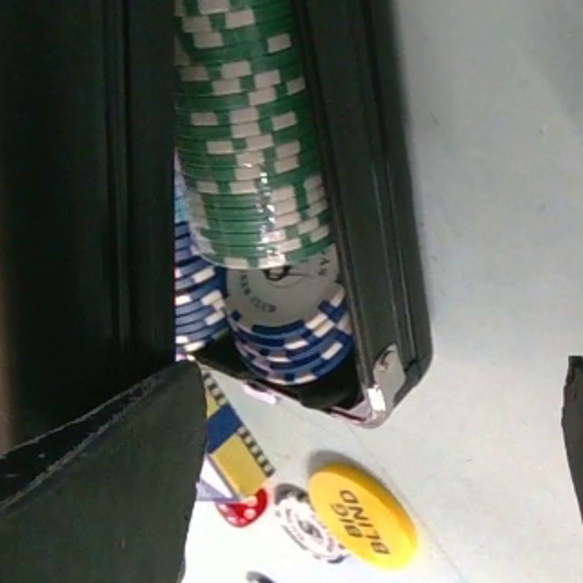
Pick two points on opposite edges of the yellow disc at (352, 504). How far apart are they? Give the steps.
Real span ~ 5.0 cm
Opposite edges: (319, 471), (410, 562)
Span in pixels = sqrt((410 - 319)**2 + (562 - 471)**2) = 129 px
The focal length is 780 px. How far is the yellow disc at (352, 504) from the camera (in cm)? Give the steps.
Distance from the camera = focal length * real span / span in pixels = 780 * 5.0 / 129 = 30.2 cm
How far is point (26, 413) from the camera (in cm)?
12.6
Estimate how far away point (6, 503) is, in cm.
7.6
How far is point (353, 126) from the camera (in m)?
0.18
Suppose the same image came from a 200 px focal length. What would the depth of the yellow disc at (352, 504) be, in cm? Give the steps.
Distance from the camera = focal length * real span / span in pixels = 200 * 5.0 / 129 = 7.8 cm
